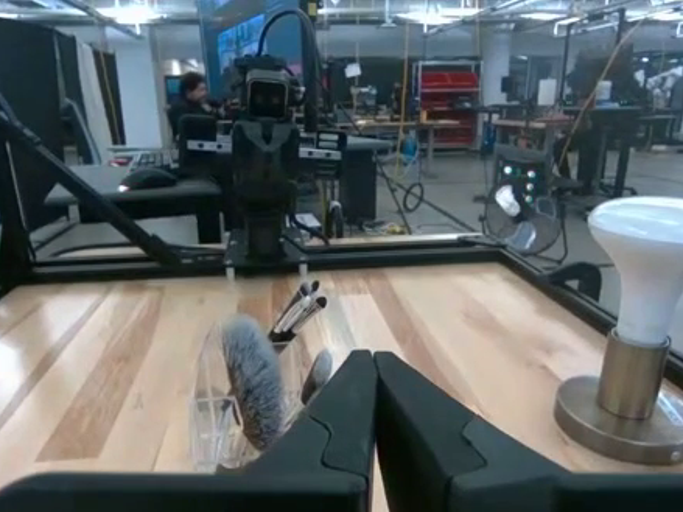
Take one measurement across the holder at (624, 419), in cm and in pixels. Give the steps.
True size: about 8.1 cm
Opposite edges: (618, 458), (641, 346)
Size in pixels = sqrt((641 - 618)^2 + (458 - 346)^2) = 114 px
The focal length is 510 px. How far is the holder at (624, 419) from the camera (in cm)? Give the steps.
Depth = focal length * true size / size in pixels = 510 * 8.1 / 114 = 36.2 cm
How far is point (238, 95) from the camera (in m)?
0.601
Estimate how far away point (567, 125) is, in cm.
432.5
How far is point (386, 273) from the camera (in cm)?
74.5
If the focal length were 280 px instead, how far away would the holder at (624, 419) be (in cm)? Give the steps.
Depth = focal length * true size / size in pixels = 280 * 8.1 / 114 = 19.9 cm
